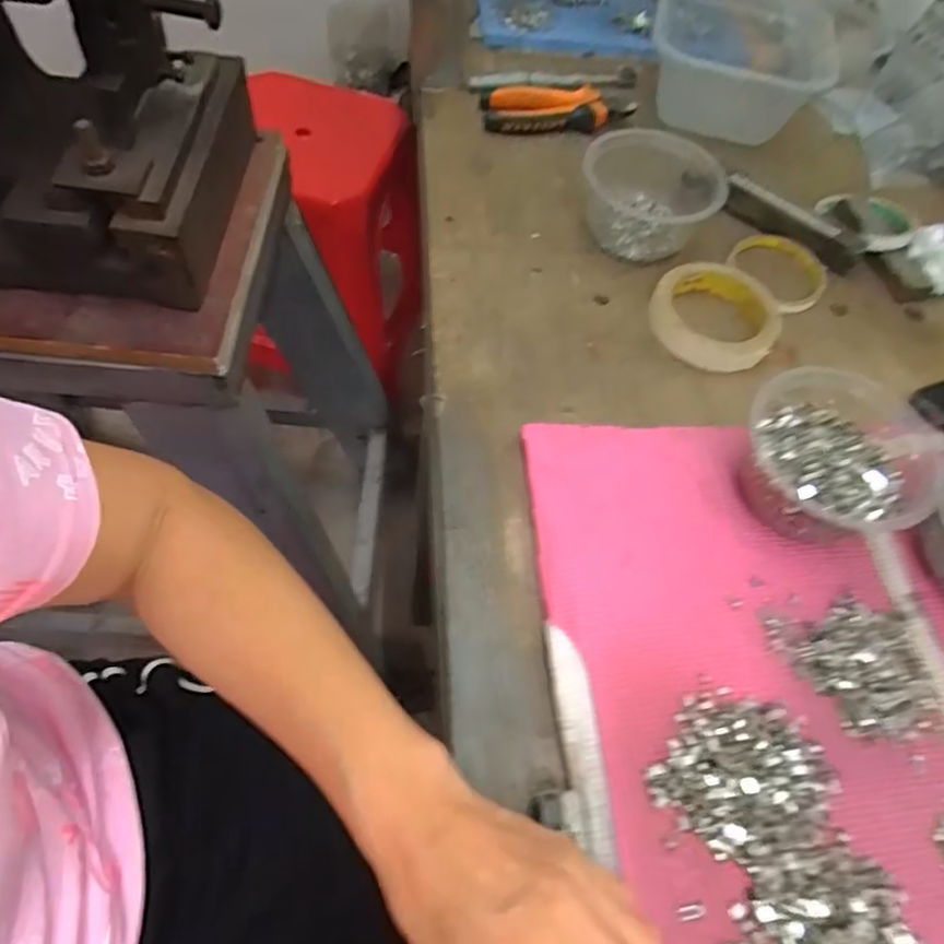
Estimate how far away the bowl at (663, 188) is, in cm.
59.6
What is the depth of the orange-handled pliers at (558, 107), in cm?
67.9
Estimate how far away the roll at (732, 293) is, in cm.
55.2
